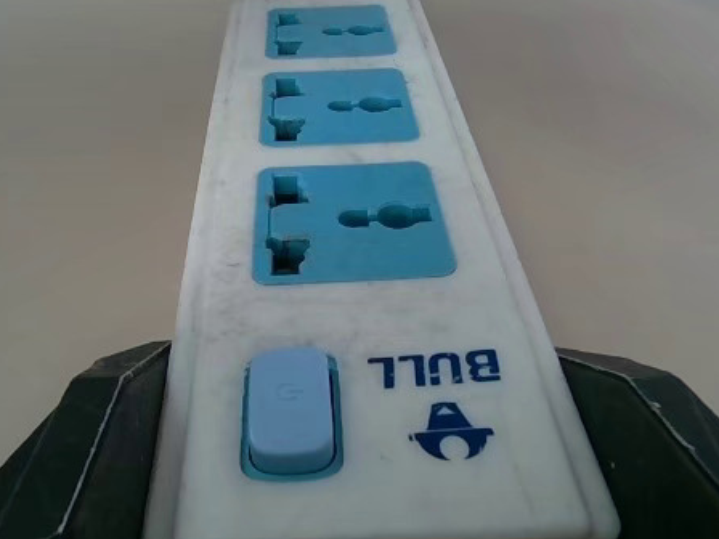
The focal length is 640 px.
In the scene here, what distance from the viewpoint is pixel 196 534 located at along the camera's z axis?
0.218 feet

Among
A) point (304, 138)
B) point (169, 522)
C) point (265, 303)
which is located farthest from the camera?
point (304, 138)

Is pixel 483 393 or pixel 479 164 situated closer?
pixel 483 393

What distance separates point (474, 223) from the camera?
10.9 centimetres

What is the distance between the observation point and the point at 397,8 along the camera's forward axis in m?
0.184

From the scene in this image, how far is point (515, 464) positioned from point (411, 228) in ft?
0.150

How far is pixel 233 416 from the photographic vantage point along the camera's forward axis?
0.079m

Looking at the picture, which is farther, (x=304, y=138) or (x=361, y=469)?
(x=304, y=138)

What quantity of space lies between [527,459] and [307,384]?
28mm

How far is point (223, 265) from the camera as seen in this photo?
0.100 meters

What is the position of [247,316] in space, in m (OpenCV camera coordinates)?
(-0.016, 0.007, 0.091)

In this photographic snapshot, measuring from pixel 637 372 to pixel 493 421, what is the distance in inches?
0.71

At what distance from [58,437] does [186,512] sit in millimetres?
16

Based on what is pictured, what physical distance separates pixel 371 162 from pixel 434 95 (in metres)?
0.032

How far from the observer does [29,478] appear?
0.192 feet

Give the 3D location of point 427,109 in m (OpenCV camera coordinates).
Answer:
(0.014, -0.034, 0.140)

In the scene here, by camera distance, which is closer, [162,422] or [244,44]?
[162,422]

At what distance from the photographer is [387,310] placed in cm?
9.3

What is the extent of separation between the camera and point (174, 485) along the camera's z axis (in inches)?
2.80

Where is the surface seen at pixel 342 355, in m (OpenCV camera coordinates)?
(-0.002, 0.012, 0.086)

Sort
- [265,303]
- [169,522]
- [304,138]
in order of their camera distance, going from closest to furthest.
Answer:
[169,522] → [265,303] → [304,138]

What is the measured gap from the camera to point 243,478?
72 millimetres
